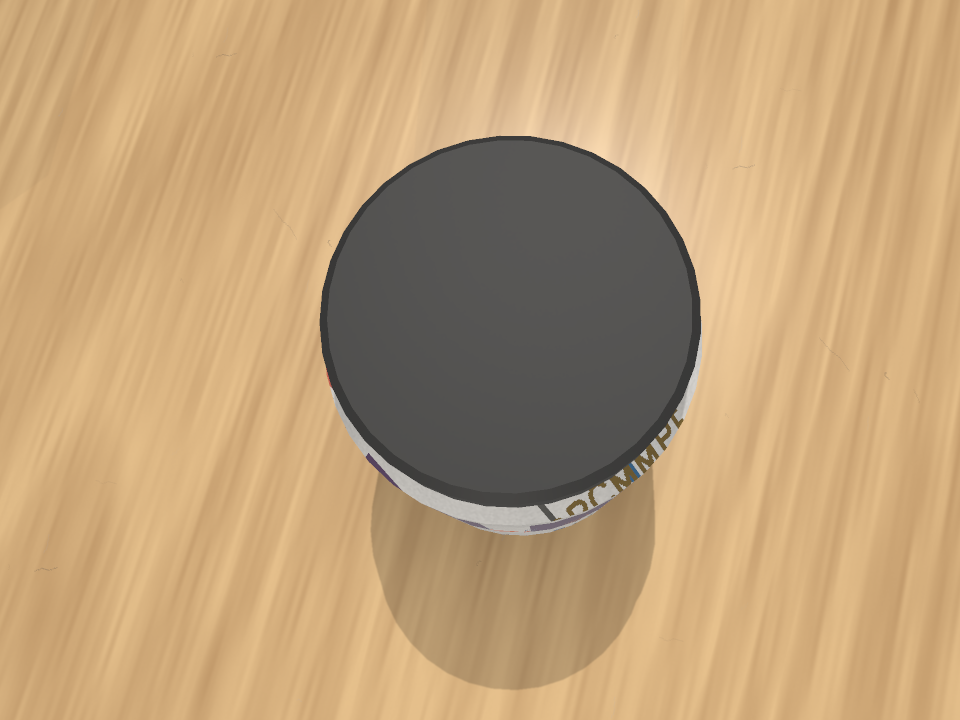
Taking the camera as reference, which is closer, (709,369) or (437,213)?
(437,213)

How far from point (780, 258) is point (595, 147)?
7.2 cm

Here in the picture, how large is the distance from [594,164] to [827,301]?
0.14 m

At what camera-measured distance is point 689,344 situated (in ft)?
0.58

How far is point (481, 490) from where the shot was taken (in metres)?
0.17

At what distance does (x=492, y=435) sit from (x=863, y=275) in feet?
0.58

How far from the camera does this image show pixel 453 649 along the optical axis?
10.99 inches

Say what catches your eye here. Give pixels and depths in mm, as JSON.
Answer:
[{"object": "jar", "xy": [512, 332], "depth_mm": 179}]

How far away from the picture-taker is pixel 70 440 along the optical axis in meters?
0.30

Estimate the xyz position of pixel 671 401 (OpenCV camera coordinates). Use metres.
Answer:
(0.037, 0.008, 0.174)

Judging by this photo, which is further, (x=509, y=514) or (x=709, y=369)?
(x=709, y=369)

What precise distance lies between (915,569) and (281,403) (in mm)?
204

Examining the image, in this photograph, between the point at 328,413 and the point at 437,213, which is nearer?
the point at 437,213

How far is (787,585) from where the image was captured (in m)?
0.28

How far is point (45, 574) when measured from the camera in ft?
0.96

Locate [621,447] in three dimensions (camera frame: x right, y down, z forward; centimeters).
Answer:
(2.7, 1.7, 17.3)

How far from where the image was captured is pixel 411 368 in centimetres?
17.9

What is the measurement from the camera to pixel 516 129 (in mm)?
314
